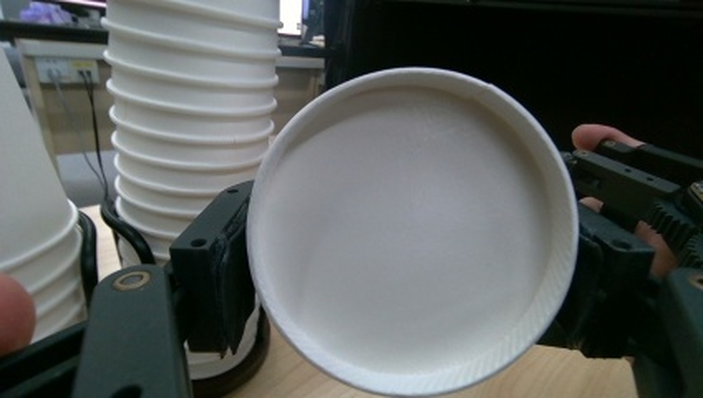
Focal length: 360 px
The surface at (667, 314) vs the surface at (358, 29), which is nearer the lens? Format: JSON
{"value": "surface at (667, 314)"}

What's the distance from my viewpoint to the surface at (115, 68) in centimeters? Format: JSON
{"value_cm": 17.1}

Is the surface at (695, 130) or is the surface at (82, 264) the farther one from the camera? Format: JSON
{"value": "surface at (695, 130)"}

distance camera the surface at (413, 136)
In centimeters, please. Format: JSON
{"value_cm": 8.0}

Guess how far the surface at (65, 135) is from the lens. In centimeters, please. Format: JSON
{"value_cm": 129.9}

